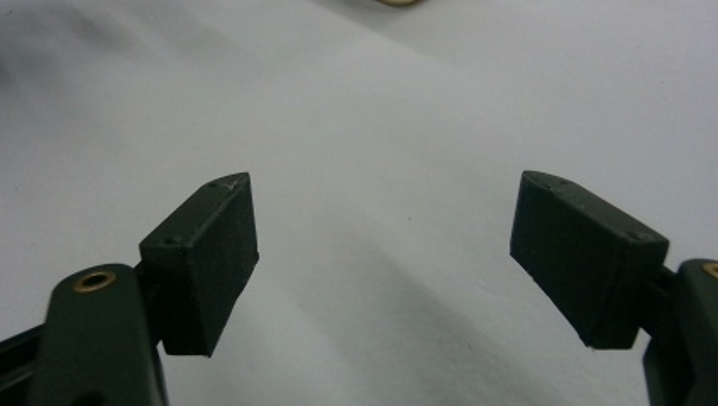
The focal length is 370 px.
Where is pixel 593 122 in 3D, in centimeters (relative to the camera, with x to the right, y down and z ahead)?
(12.5, -4.2, 19.4)

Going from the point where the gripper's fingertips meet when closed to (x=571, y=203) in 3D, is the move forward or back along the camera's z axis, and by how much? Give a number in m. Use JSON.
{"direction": "back", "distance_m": 0.030}

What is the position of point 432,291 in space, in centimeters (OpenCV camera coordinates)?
(3.0, 3.6, 14.8)

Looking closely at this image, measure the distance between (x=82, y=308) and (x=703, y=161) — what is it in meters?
0.243

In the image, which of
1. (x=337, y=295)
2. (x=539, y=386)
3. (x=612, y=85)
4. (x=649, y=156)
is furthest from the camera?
(x=612, y=85)

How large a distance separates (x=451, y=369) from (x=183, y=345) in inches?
3.69

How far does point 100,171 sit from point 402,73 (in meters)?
0.181

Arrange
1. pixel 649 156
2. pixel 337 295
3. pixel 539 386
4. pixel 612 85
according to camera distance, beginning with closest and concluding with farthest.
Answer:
pixel 539 386 < pixel 337 295 < pixel 649 156 < pixel 612 85

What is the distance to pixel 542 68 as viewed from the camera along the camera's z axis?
22.1 centimetres

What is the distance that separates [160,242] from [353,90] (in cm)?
17.2

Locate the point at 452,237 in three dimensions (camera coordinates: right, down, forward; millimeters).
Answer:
(41, 15, 161)

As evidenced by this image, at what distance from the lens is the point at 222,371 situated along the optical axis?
136 millimetres

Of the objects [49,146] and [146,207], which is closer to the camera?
[146,207]

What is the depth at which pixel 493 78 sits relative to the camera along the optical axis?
219 mm

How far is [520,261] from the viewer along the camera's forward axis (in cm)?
10.1

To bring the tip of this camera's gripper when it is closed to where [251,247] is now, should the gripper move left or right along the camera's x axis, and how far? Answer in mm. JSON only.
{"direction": "left", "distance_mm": 40}

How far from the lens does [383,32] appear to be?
0.833ft

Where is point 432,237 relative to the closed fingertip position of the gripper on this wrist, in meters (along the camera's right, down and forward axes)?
(0.024, 0.009, 0.049)

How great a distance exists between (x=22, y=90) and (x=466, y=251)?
0.301m

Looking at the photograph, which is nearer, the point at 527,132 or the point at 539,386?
the point at 539,386

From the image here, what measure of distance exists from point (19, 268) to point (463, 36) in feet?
0.909

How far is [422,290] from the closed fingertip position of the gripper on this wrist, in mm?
49

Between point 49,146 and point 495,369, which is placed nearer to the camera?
point 495,369

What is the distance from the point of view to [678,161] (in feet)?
0.578

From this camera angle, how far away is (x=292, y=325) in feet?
0.471

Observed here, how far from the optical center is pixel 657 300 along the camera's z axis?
0.225 ft

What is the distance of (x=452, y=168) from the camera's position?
18.3 centimetres
